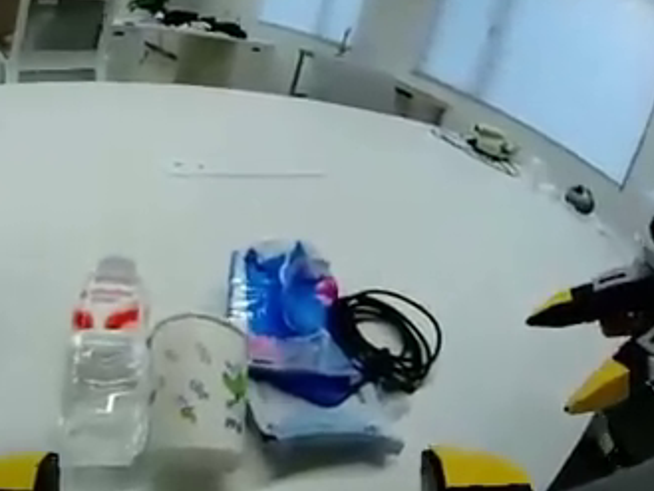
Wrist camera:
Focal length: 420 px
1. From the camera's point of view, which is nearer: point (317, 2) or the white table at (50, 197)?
white table at (50, 197)
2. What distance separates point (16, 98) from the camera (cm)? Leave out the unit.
67.4
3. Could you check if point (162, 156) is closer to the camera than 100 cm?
yes
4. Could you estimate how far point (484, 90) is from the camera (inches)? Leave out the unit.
99.8
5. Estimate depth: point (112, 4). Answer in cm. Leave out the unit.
143.5
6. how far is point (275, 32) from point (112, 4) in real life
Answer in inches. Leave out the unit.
107.8
